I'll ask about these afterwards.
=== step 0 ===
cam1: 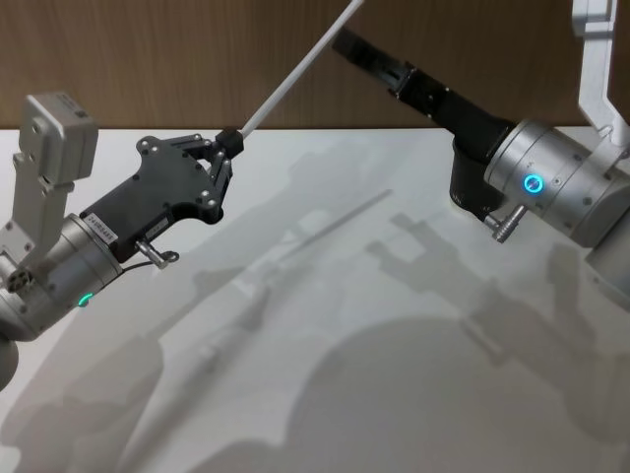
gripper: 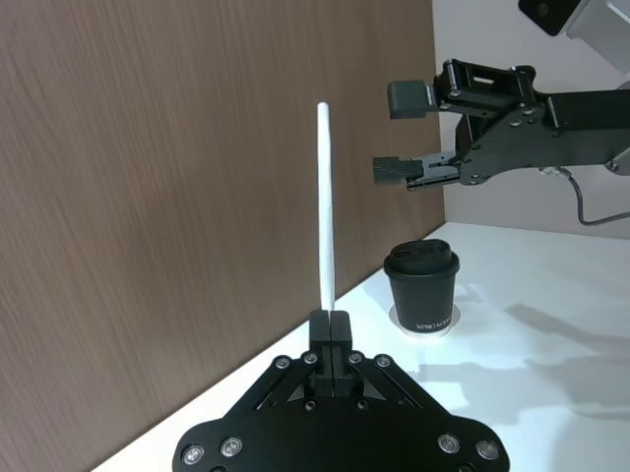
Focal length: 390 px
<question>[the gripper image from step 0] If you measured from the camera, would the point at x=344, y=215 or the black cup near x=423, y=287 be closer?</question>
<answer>the black cup near x=423, y=287</answer>
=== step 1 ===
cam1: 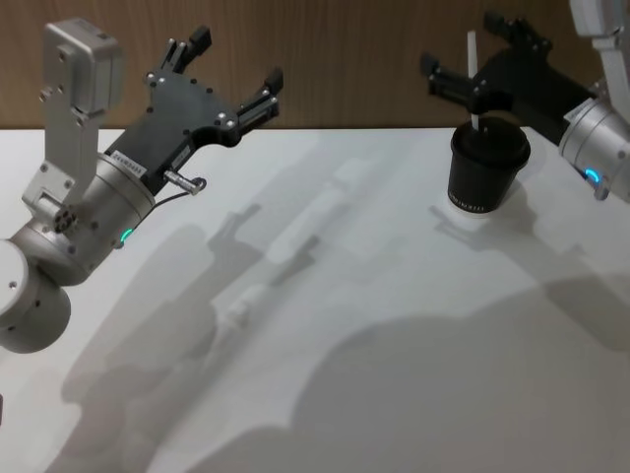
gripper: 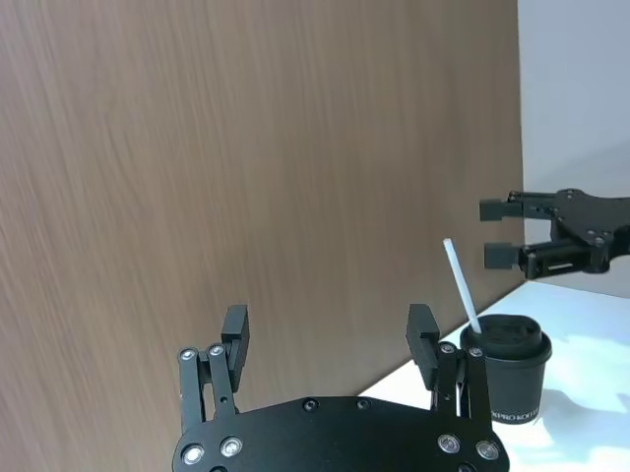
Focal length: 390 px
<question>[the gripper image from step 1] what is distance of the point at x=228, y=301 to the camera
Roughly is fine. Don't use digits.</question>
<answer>thirty-eight centimetres</answer>
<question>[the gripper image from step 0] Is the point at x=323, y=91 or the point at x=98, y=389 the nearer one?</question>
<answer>the point at x=98, y=389</answer>
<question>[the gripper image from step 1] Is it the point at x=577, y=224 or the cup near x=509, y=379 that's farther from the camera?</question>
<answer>the cup near x=509, y=379</answer>
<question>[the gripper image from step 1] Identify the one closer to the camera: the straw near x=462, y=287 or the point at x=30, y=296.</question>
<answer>the point at x=30, y=296</answer>
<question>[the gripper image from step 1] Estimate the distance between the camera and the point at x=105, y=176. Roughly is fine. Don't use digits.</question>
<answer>thirty centimetres</answer>
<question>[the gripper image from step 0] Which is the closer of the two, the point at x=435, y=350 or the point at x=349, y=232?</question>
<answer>the point at x=435, y=350</answer>
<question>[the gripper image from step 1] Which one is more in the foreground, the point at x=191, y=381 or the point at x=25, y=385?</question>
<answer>the point at x=191, y=381</answer>
